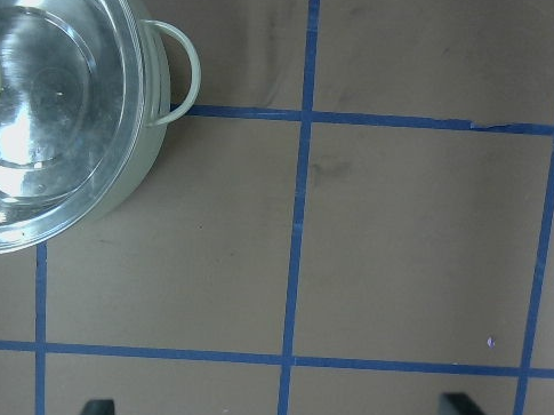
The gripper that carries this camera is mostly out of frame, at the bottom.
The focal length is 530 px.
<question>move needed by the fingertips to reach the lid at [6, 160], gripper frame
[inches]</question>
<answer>7.1 in to the left, then 2.9 in up, then 9.5 in forward</answer>
